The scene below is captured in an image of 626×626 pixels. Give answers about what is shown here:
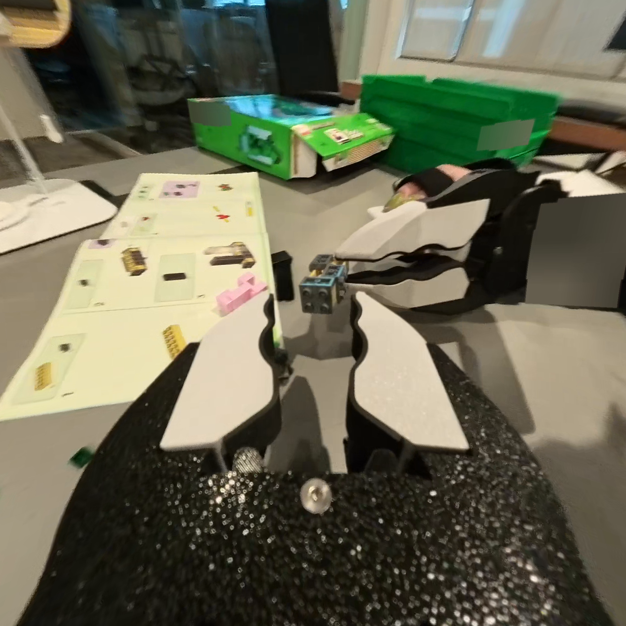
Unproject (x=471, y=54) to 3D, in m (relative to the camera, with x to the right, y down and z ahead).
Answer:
(1.798, -2.931, 2.983)

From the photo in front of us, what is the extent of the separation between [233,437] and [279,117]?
1.619ft

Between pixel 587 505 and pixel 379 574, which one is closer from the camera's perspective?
pixel 379 574

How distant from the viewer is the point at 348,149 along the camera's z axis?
15.93 inches

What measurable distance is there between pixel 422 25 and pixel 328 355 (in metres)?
4.685

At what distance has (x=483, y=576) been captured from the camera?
0.041 m

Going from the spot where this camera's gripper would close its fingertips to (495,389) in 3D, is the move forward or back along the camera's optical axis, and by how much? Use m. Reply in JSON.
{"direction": "forward", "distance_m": 0.048}

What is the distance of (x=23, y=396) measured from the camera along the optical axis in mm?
165

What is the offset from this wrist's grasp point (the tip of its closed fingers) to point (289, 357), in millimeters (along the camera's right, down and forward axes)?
(-18, 43, 56)

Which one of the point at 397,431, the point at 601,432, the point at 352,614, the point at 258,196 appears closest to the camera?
the point at 352,614

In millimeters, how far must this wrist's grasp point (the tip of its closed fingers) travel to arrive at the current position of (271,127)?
382

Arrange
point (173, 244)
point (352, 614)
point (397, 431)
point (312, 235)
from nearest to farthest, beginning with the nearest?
point (352, 614), point (397, 431), point (173, 244), point (312, 235)

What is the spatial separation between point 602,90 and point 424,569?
4.254 meters

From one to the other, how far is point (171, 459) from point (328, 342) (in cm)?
16.0

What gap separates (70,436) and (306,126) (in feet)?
1.474

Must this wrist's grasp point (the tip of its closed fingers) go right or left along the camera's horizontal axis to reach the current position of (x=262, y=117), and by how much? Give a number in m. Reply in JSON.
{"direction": "left", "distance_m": 0.080}

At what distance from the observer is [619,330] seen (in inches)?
9.61

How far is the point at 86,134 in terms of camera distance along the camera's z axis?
2.730 metres

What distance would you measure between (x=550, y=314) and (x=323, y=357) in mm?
229

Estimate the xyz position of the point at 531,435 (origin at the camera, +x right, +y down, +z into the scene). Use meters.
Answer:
(0.142, 0.079, 0.170)

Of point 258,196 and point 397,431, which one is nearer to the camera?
point 397,431

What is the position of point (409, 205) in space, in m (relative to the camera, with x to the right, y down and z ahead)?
(0.055, -0.061, 0.149)

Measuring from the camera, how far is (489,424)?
0.219ft

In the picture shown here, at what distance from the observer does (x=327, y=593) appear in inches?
1.54

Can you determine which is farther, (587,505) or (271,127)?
(271,127)

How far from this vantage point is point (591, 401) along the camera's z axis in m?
0.190

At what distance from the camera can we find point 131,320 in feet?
0.699
